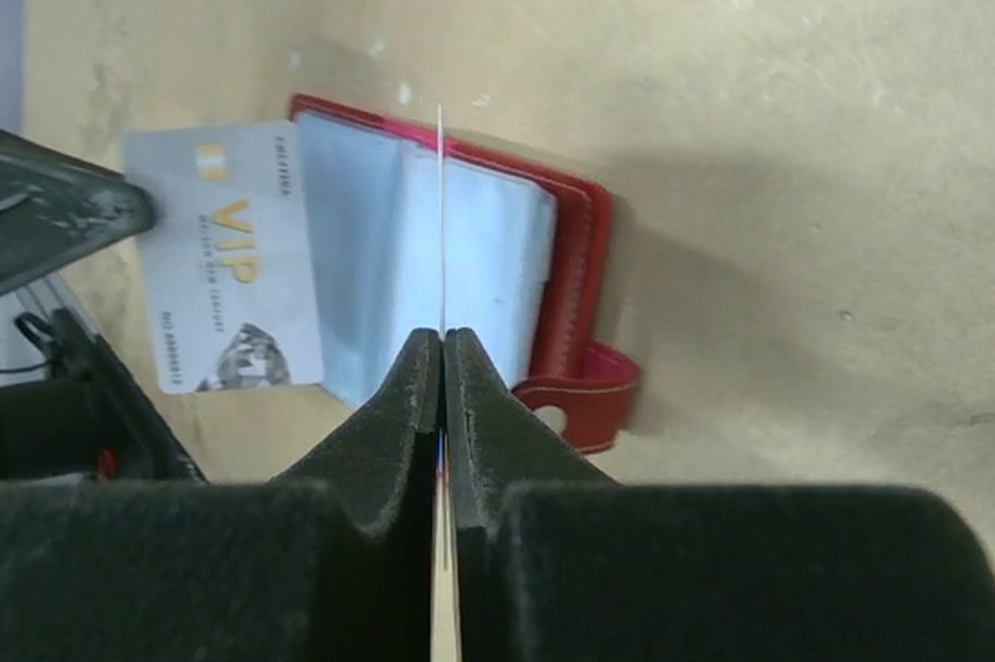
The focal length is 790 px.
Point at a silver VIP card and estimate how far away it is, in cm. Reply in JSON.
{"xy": [225, 254], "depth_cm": 24.0}
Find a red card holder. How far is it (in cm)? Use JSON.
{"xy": [581, 377], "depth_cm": 20.2}
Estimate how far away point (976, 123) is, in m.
0.136
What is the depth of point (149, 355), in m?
0.457
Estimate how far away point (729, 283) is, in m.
0.174
